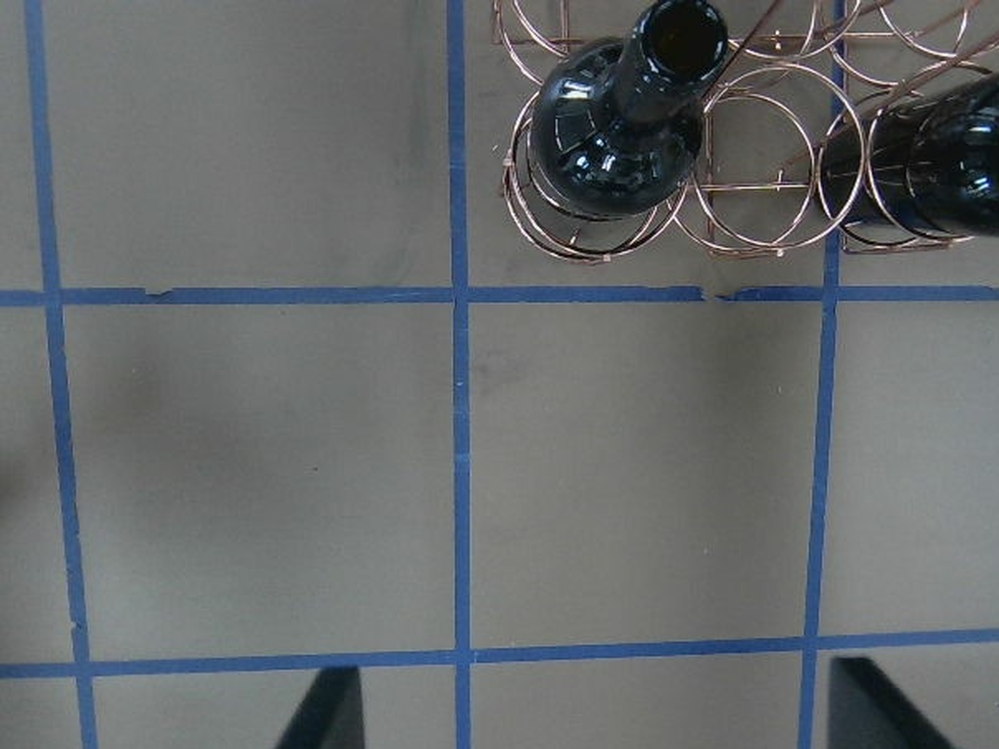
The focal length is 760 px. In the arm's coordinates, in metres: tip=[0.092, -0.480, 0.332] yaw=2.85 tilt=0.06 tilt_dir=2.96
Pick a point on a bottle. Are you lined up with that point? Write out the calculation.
Bottle: pixel (616, 133)
Where the gripper would land: (520, 444)
Error right in the picture ≈ 0.029 m
Error up in the picture ≈ 0.146 m
Picture right, in the arm's axes = (cos(yaw), sin(yaw)) = (cos(2.85), sin(2.85)) = (-0.958, 0.287)
Picture up, in the arm's axes = (-sin(yaw), cos(yaw)) = (-0.287, -0.958)
Move = error right × picture right + error up × picture up = 0.029 × (-0.958, 0.287) + 0.146 × (-0.287, -0.958) = (-0.070, -0.132) m
Goal = tip + move = (0.092, -0.480) + (-0.070, -0.132) = (0.022, -0.612) m
Distance to move = √((-0.070)² + (-0.132)²) = 0.149 m
Lined up (within 0.02 m)? 0.149 ≥ 0.02, so no
